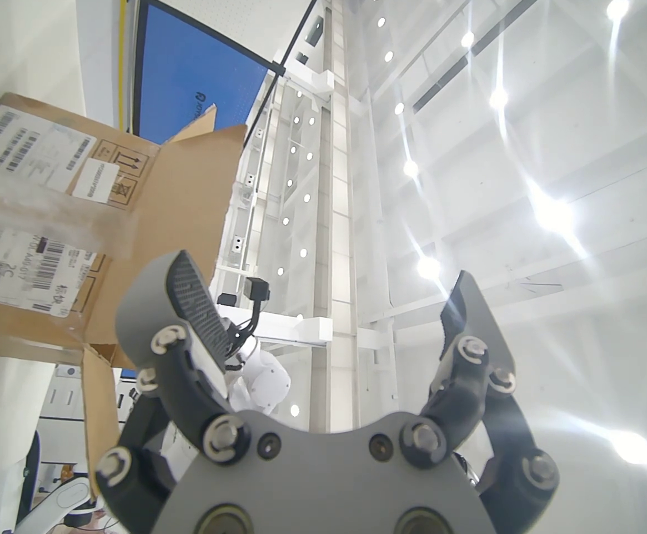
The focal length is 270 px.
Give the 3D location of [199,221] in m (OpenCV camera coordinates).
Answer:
(-0.112, -0.041, 0.237)

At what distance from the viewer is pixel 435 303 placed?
393.2 cm

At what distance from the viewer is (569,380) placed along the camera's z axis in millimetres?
2850

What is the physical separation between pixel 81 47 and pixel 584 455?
5.45 meters

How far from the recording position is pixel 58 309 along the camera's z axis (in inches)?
8.22

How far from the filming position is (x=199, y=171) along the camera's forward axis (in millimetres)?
259

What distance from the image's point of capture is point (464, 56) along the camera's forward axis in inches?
156.93

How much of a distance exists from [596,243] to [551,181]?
2.940 feet

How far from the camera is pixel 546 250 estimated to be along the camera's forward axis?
10.370ft

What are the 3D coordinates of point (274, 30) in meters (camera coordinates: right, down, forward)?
(-0.360, -1.705, 1.793)

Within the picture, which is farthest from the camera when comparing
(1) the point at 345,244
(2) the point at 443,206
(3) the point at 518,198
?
(1) the point at 345,244

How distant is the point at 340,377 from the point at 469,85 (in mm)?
5269

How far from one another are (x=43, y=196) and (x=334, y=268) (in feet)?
16.13

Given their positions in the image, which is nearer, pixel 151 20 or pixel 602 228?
pixel 151 20

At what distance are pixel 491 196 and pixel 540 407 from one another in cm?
274.7

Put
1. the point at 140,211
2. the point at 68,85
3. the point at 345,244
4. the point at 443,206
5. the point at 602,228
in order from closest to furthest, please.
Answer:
the point at 140,211 → the point at 68,85 → the point at 602,228 → the point at 443,206 → the point at 345,244

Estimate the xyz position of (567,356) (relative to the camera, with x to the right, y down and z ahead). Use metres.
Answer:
(2.822, 1.044, 2.911)

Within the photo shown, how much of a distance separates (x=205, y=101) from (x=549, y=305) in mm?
4417

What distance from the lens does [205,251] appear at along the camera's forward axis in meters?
0.22

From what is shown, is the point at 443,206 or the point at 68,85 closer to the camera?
the point at 68,85

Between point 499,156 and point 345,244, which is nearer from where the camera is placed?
point 499,156

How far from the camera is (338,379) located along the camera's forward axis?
4.77 m

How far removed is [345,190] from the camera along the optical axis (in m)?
5.58
